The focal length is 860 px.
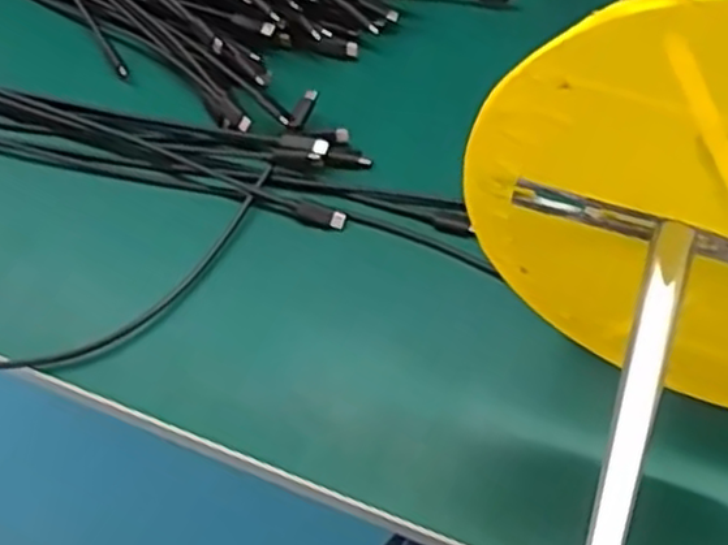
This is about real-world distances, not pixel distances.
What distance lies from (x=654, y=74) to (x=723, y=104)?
0.02 m

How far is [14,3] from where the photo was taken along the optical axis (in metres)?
0.55

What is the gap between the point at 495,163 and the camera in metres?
0.27

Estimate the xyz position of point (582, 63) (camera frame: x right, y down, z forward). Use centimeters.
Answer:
(6.0, -5.7, 22.5)

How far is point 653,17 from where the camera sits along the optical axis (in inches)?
8.00

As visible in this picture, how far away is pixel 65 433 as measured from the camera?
1574 mm

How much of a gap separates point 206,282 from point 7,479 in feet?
4.34

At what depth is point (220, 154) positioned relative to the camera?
0.50 meters

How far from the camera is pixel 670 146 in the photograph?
234 mm

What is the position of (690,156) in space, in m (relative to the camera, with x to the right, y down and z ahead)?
(0.094, -0.033, 0.235)

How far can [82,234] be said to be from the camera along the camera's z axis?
0.51m

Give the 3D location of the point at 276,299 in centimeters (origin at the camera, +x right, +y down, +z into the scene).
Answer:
(-4.5, 1.3, 47.0)

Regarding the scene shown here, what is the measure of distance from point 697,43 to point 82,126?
0.41 m

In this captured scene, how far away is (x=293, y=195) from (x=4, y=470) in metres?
1.34

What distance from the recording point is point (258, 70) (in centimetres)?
52.1

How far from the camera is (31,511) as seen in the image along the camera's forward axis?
1603mm

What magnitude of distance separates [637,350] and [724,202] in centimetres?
5.2

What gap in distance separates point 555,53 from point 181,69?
0.35 metres
